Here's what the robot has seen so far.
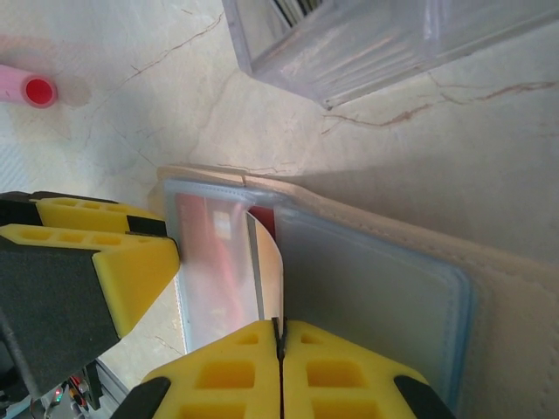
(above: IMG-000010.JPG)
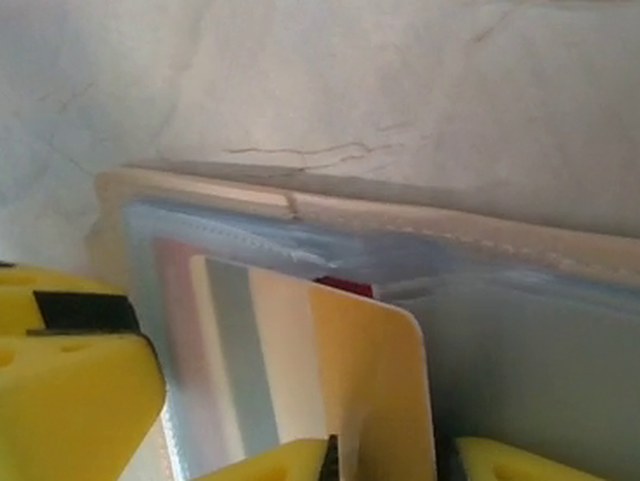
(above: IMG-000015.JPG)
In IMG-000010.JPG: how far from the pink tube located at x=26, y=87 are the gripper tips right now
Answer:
0.232 meters.
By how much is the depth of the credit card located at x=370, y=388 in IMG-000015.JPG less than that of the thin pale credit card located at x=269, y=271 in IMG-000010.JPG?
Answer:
0.031 meters.
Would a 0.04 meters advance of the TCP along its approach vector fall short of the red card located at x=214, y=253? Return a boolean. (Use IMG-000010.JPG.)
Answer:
True
